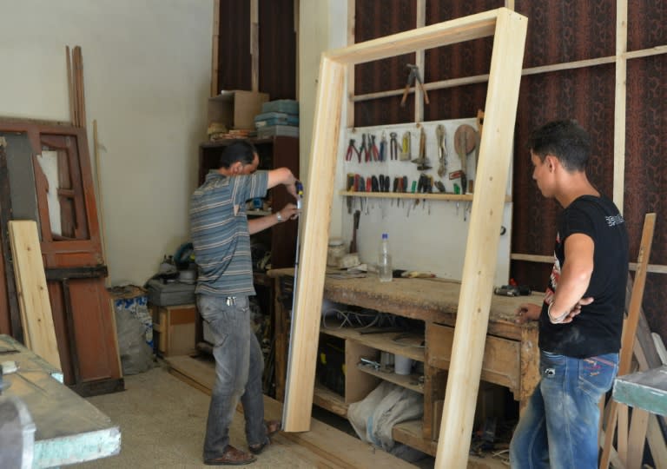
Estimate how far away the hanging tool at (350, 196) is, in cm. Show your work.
Opposite edges: (352, 173), (350, 213)
Real size across the line of sight ≈ 29.1 cm
Apparent size = √((352 - 350)² + (213 - 173)²) = 40 px
Focal length ≈ 670 px
Depth = focal length · real size / apparent size = 670 · 29.1 / 40 = 487.4 cm
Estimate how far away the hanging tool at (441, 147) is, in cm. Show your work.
Opposite edges: (440, 124), (442, 176)
Real size across the line of sight ≈ 32.4 cm
Apparent size = √((442 - 440)² + (176 - 124)²) = 52 px
Depth = focal length · real size / apparent size = 670 · 32.4 / 52 = 417.5 cm
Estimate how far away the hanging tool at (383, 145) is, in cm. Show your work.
Opposite edges: (384, 132), (382, 161)
Real size across the line of sight ≈ 20.2 cm
Apparent size = √((384 - 382)² + (161 - 132)²) = 29 px
Depth = focal length · real size / apparent size = 670 · 20.2 / 29 = 466.7 cm
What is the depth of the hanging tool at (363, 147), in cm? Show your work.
Opposite edges: (363, 133), (365, 162)
Real size across the line of sight ≈ 20.1 cm
Apparent size = √((365 - 363)² + (162 - 133)²) = 29 px
Depth = focal length · real size / apparent size = 670 · 20.1 / 29 = 464.4 cm
